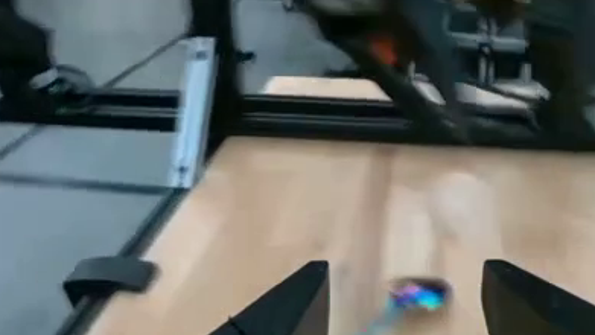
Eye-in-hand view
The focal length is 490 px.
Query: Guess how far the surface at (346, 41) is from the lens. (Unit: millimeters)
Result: 249 millimeters
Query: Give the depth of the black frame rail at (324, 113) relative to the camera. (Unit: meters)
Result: 0.555 meters
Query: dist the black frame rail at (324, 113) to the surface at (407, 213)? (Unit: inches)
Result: 7.3 inches
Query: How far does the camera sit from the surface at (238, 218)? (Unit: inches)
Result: 16.6 inches
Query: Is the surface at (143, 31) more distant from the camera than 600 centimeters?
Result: no
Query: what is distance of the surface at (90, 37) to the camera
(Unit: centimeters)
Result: 340.6 centimeters
